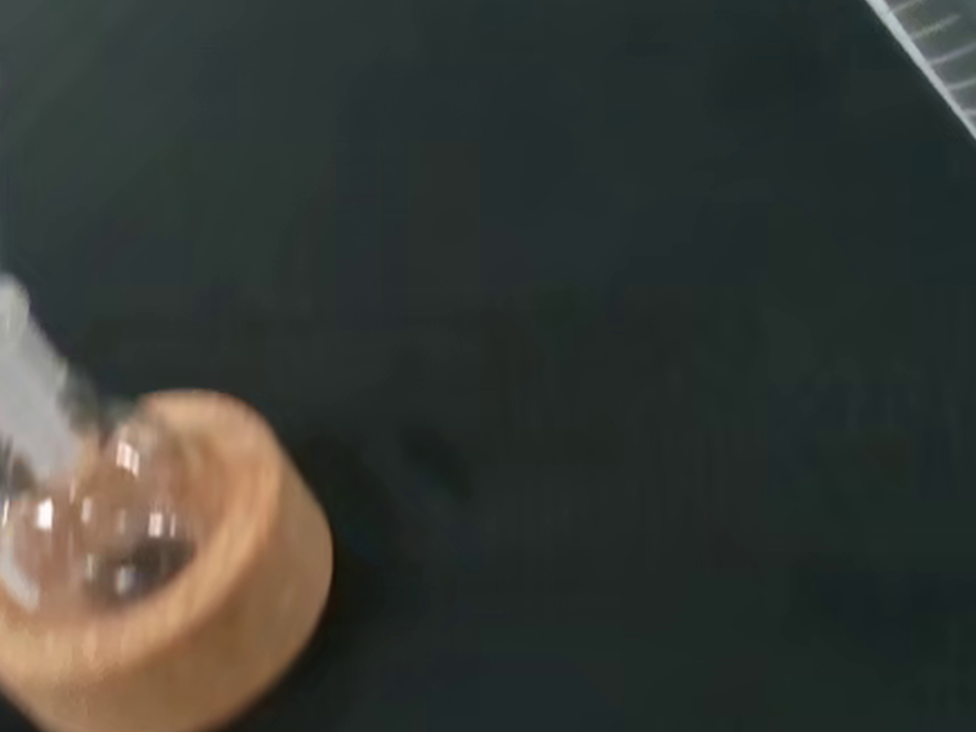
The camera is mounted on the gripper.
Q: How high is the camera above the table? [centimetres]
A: 22.0
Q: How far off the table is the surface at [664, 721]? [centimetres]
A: 0.0
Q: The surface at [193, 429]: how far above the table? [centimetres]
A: 3.4
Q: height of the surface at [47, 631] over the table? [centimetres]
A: 3.1
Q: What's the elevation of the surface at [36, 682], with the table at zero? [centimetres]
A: 2.8
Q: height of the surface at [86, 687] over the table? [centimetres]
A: 2.6
